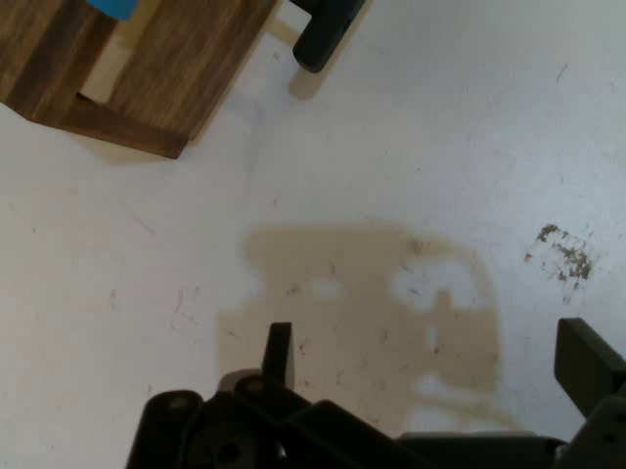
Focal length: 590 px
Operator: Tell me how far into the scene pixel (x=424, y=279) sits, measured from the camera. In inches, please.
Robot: 13.5 inches
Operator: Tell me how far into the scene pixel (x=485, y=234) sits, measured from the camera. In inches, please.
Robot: 13.2 inches
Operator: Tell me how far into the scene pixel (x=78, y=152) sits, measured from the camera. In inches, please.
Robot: 15.1 inches
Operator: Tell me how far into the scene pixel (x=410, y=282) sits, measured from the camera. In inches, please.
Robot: 13.5 inches
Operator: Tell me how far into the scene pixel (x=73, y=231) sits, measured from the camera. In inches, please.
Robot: 15.1 inches
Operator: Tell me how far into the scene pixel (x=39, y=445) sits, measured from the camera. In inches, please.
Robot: 15.3 inches
